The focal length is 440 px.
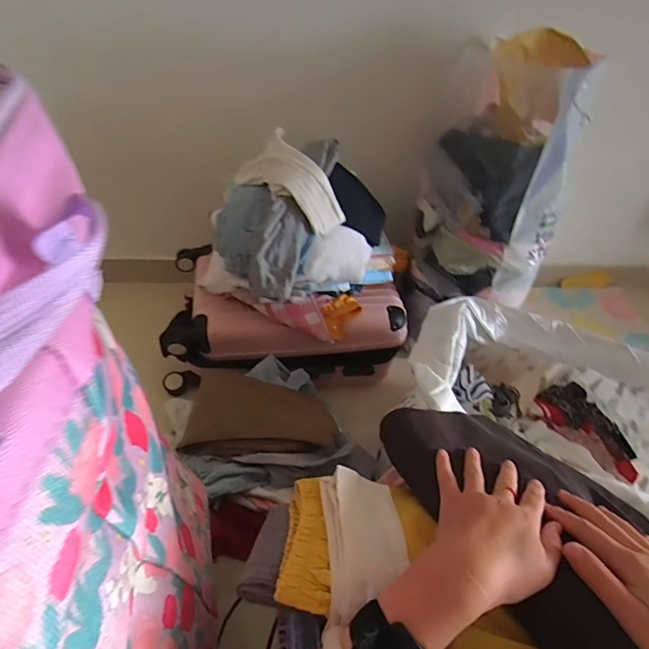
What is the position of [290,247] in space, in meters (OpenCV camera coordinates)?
(-0.067, -0.151, 0.872)

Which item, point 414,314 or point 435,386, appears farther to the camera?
point 414,314

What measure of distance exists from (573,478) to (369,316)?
0.653m

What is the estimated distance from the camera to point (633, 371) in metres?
0.882

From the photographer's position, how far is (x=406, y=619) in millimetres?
294

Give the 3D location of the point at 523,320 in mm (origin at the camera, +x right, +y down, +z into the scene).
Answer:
(402, -8, 900)

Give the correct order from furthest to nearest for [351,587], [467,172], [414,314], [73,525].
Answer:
[414,314]
[467,172]
[351,587]
[73,525]

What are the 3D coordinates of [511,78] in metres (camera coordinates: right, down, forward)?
(0.450, -0.591, 1.068)

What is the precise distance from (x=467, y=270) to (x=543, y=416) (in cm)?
39.4

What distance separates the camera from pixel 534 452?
50.1cm

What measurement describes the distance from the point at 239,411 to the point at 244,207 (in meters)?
0.421

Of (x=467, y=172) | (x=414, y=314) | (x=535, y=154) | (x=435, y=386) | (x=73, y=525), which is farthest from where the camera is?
(x=414, y=314)

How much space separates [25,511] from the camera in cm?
14.2

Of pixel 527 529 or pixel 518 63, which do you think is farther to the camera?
pixel 518 63

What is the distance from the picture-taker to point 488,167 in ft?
3.027

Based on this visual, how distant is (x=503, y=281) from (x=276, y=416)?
2.052 ft

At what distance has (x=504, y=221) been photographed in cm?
96.0

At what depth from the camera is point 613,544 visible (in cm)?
35.1

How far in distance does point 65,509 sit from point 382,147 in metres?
1.308

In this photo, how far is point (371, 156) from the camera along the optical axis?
134.9cm

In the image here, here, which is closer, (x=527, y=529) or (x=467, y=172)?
(x=527, y=529)

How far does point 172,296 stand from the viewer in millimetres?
1364

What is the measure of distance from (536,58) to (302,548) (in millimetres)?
1075
